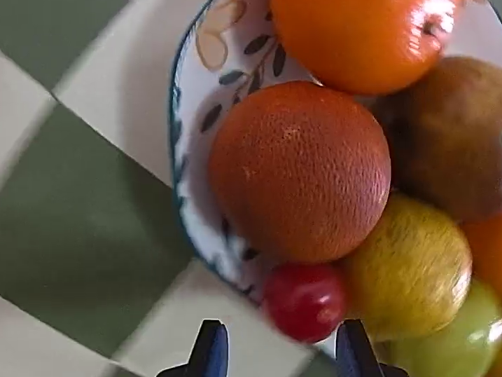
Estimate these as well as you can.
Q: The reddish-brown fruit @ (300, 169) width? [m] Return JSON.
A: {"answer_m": 0.059}
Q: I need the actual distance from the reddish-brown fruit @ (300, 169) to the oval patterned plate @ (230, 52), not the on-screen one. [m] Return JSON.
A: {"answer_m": 0.054}
